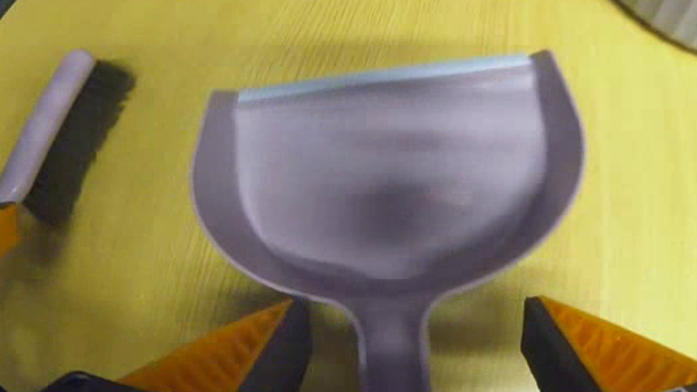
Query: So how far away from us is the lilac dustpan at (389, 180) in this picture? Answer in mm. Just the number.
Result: 213
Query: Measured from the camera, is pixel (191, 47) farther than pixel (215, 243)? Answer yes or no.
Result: yes
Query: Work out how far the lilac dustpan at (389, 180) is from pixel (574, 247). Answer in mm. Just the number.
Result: 100
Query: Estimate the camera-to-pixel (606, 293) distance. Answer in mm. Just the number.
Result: 171
